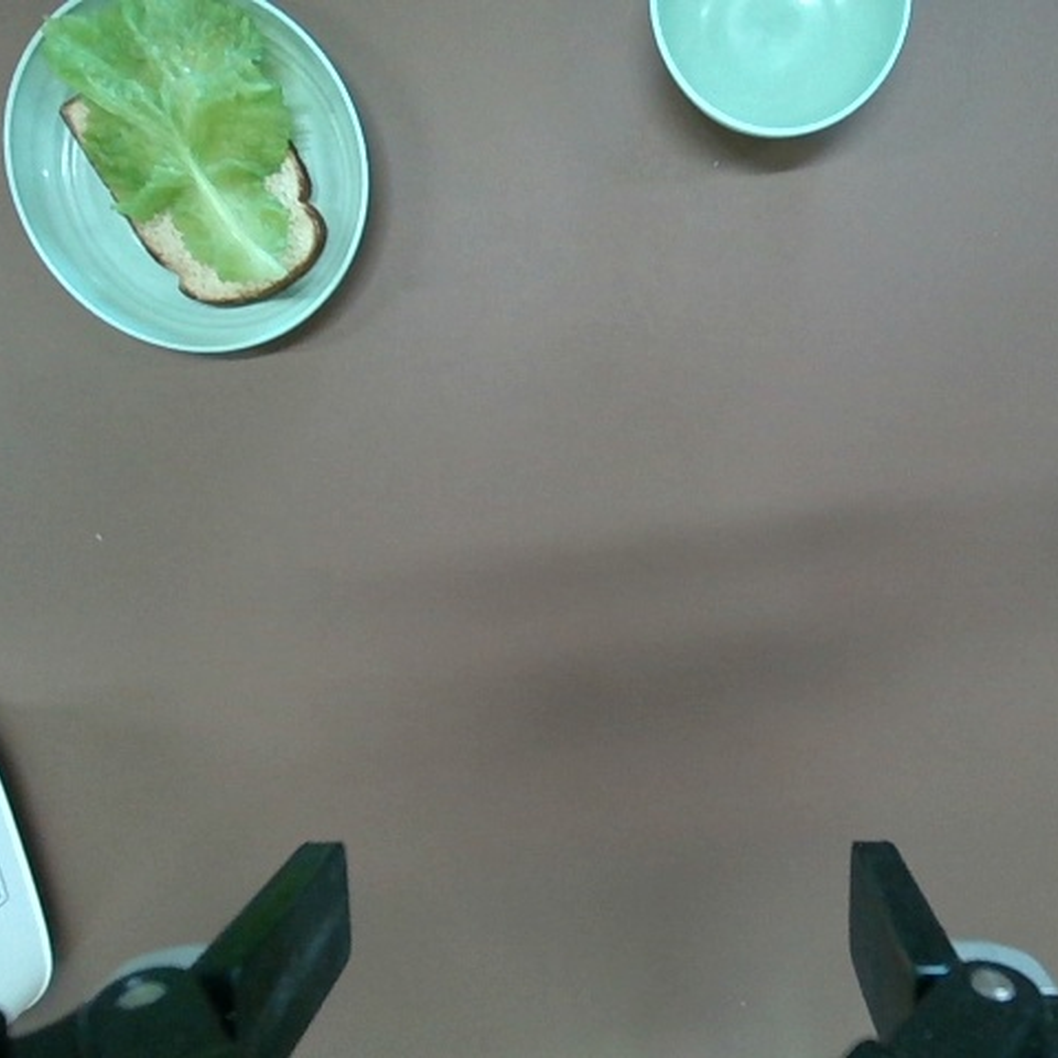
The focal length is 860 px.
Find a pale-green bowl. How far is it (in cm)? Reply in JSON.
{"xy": [772, 67], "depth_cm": 48.1}
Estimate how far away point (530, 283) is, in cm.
51.4
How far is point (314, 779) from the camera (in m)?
0.58
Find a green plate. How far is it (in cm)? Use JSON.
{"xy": [87, 243], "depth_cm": 49.4}
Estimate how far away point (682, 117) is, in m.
0.50
